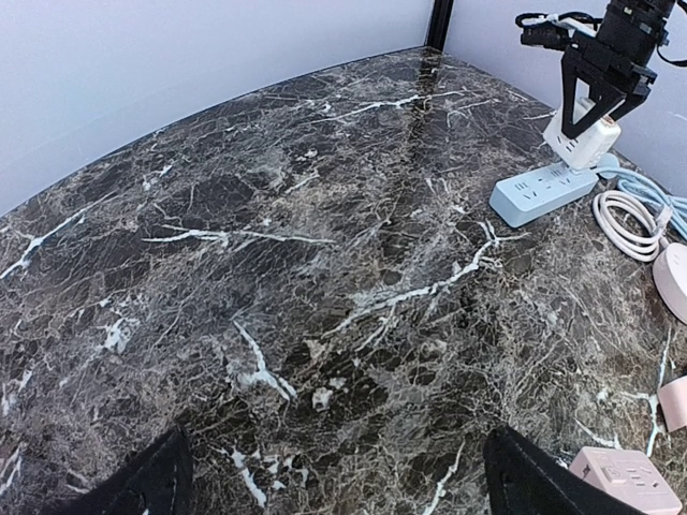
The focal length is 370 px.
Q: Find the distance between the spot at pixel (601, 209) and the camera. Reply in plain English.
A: The z-distance from the camera to the spot at pixel (601, 209) is 35.7 cm.
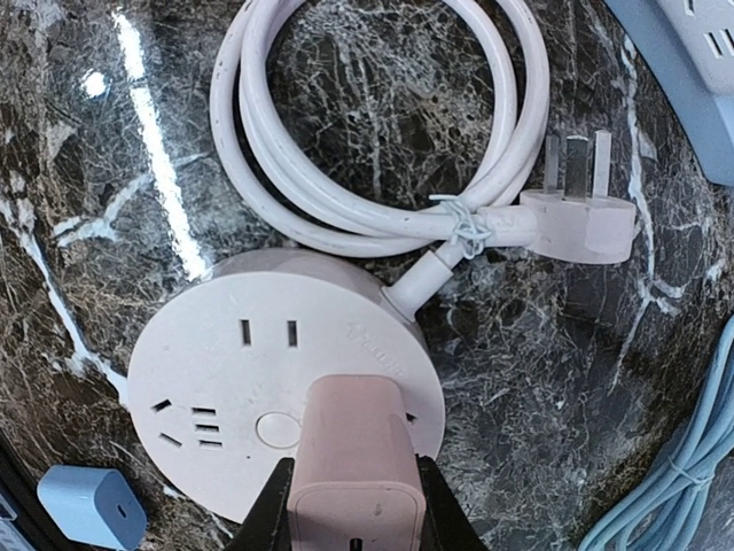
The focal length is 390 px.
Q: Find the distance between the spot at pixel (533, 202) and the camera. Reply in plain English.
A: The z-distance from the camera to the spot at pixel (533, 202) is 9.9 cm.
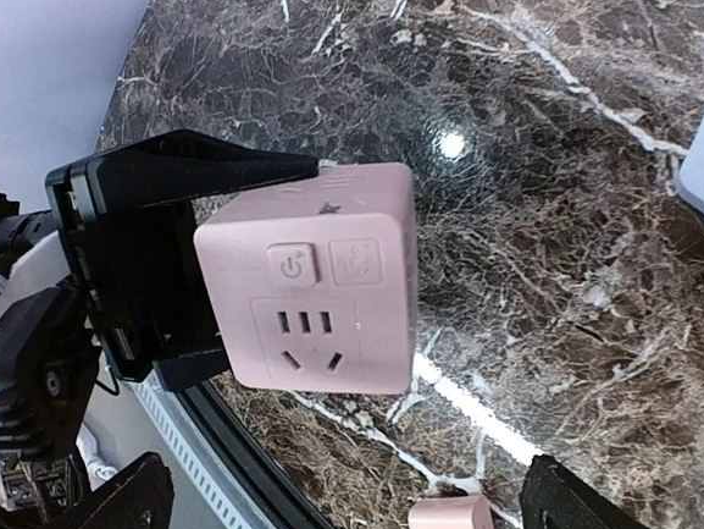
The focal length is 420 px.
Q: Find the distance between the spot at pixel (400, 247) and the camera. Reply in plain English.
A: The z-distance from the camera to the spot at pixel (400, 247) is 10.3 cm.
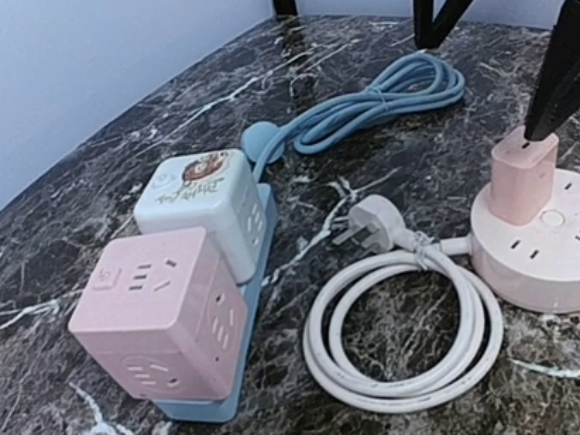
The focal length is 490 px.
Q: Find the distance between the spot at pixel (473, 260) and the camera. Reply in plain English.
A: The z-distance from the camera to the spot at pixel (473, 260) is 27.0 cm.
